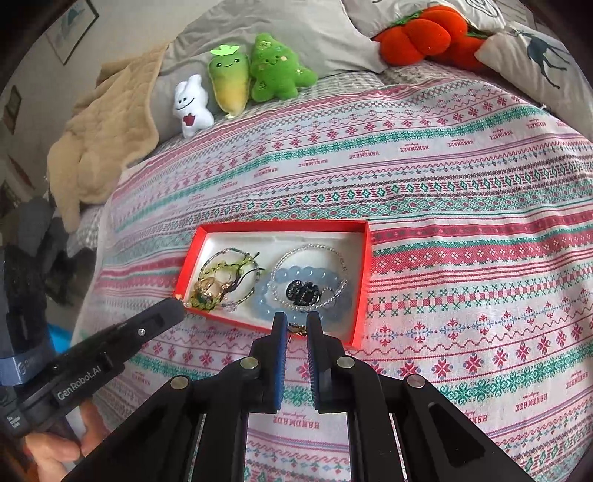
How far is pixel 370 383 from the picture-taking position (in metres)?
0.07

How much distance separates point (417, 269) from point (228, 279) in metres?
0.18

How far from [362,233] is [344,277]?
0.04 m

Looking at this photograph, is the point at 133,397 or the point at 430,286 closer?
the point at 430,286

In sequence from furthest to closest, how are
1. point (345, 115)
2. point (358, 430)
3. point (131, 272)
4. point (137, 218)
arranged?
point (137, 218) → point (131, 272) → point (345, 115) → point (358, 430)

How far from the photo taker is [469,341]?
0.14 meters

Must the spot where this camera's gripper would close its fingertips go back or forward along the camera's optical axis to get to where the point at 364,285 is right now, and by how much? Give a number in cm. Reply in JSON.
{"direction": "forward", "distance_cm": 2.6}

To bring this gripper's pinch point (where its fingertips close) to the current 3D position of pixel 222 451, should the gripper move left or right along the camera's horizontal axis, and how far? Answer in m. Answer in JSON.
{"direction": "left", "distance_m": 0.020}

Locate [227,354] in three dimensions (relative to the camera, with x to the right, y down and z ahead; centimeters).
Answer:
(-7.2, 9.7, 21.6)

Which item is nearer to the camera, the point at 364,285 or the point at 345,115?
the point at 364,285

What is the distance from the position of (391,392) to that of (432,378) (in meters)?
0.11

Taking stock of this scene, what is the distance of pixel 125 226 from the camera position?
461mm

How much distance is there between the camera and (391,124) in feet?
0.88

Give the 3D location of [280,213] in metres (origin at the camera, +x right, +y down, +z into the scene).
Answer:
(-0.020, -0.056, 0.270)

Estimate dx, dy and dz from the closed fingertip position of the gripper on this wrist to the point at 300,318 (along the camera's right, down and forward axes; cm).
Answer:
(0.1, 0.7, 4.0)

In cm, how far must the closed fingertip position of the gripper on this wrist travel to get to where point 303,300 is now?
3.7

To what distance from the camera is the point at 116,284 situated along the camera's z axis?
34.0 centimetres

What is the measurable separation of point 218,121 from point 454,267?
63.4cm

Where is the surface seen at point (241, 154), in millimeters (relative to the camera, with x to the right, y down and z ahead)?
(-97, -183, 355)

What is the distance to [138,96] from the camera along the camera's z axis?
1.662ft

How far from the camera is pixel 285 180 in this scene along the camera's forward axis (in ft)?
0.99

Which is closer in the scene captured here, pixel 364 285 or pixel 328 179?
pixel 364 285

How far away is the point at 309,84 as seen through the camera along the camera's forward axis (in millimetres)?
451

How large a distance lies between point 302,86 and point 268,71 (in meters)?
0.10

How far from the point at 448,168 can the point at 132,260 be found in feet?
1.77

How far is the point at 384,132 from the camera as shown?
26.9 cm

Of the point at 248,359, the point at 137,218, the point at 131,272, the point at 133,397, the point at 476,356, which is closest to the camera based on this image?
the point at 248,359
